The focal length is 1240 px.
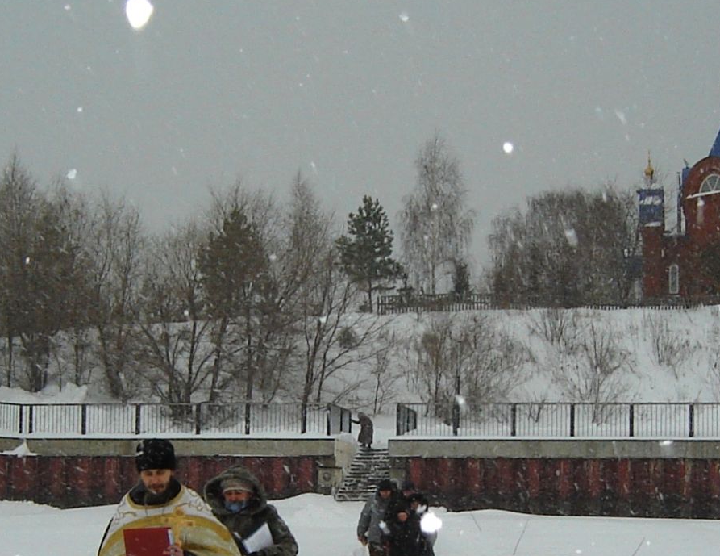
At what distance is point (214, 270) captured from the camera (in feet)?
173

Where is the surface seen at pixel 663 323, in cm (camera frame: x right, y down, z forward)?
(1377, 206, 5644)

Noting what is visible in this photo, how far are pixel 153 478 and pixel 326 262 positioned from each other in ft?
158

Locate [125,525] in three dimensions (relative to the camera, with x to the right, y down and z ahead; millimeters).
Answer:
(-1260, 1326, 6554)

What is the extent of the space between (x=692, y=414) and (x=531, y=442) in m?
4.60

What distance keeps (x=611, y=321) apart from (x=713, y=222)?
10114 mm

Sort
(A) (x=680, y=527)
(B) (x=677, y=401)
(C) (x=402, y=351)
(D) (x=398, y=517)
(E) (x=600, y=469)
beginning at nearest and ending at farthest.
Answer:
(D) (x=398, y=517), (A) (x=680, y=527), (E) (x=600, y=469), (B) (x=677, y=401), (C) (x=402, y=351)

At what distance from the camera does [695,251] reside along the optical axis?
209ft

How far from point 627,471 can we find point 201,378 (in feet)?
73.7

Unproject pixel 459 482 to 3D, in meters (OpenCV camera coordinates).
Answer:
(2.94, 6.01, 36.07)

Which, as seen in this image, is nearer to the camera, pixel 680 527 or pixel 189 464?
pixel 680 527

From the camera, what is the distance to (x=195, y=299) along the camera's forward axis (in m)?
52.4

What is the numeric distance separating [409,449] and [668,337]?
22381 millimetres

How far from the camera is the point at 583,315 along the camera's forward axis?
57902 mm

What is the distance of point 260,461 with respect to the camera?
3652cm

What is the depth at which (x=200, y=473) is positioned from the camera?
36.4 metres

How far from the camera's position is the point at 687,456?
34.7 m

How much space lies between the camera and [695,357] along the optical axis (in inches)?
2107

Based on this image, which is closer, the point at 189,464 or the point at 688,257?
the point at 189,464

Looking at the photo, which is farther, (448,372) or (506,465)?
(448,372)

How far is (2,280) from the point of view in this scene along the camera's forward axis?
183ft

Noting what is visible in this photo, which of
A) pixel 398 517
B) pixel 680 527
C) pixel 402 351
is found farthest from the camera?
pixel 402 351

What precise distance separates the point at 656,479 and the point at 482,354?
766 inches
